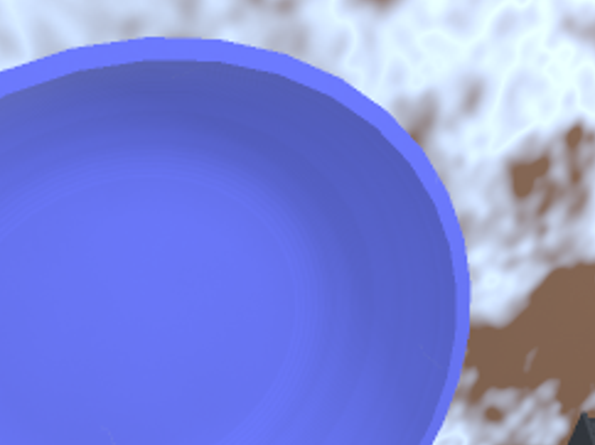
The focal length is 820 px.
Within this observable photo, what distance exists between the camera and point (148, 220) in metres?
0.14

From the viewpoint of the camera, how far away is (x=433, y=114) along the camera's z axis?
159mm

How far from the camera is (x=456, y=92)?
0.16 m

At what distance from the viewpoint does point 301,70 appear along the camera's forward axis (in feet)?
0.39

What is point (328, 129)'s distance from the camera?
13.0 cm

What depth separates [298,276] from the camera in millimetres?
155

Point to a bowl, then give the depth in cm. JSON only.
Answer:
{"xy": [116, 345], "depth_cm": 14.5}

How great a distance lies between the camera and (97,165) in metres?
0.13
